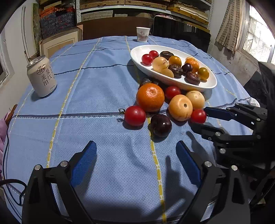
The red tomato at (197, 116) and the white oval plate at (208, 84): which of them is farther from the lens?

The white oval plate.

Check whether the blue checked cloth at (96, 72) lies at a greater depth than the dark plum at (161, 125).

Yes.

Estimate the distance from the camera to the surface at (85, 29). No need to be exact.

Approximately 846 mm.

Can you tell how far the surface at (81, 189) is from the camera? No need to be exact.

Approximately 91 mm.

What is the direct line distance between the blue checked cloth at (96, 72) and the white oval plate at (208, 84)? No need to be exact.

Approximately 301 mm.

How far is the paper cup at (143, 34) from where the picture was taken? No need to be exact.

Approximately 420 mm.

How far off is the surface at (103, 148) from whoever took this picture? No need to be exact.

Approximately 132 mm.

How far away from the viewer does the surface at (61, 39) sit? No need to be exact.

Approximately 790 mm.

